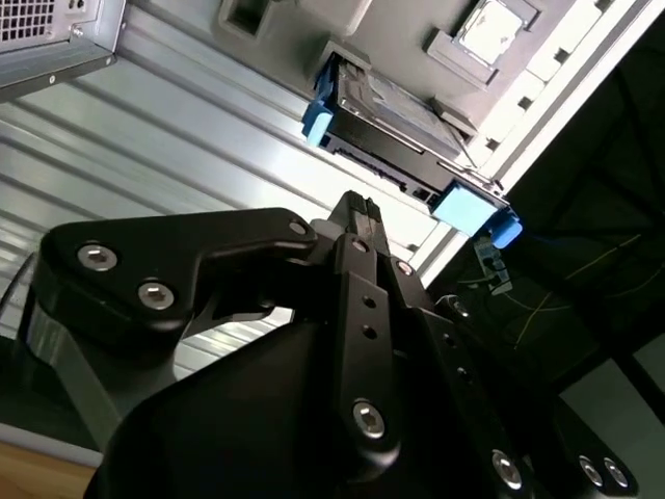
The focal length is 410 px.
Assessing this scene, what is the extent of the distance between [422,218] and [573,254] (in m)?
1.175

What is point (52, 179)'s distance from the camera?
0.369 meters

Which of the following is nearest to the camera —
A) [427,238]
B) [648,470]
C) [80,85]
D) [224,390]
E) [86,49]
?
[224,390]

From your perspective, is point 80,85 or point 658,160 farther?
point 658,160

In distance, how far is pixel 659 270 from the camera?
1352 mm

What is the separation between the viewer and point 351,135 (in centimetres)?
18.7

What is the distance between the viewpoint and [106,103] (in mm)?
332

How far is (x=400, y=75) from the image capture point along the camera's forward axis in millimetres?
309

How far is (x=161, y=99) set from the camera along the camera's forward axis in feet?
1.083

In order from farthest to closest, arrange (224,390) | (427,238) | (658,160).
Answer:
(658,160), (427,238), (224,390)

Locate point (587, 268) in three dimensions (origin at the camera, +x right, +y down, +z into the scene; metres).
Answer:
(0.853, 0.069, 1.353)

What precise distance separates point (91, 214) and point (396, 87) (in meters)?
0.301

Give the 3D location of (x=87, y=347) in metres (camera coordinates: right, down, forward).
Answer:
(-0.041, 0.017, 0.069)

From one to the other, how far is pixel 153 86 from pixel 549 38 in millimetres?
304

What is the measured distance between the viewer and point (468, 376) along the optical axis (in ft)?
0.284

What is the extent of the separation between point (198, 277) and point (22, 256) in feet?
1.438

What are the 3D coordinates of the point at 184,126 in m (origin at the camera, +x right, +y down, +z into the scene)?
(-0.121, -0.101, 0.341)

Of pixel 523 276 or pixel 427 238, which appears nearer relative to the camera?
pixel 427 238

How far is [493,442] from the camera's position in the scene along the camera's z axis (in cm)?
7.1

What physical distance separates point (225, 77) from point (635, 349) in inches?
63.00

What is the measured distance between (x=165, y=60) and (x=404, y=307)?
29.8cm

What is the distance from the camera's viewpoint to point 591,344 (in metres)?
1.530

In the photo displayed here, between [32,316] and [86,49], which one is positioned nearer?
[32,316]
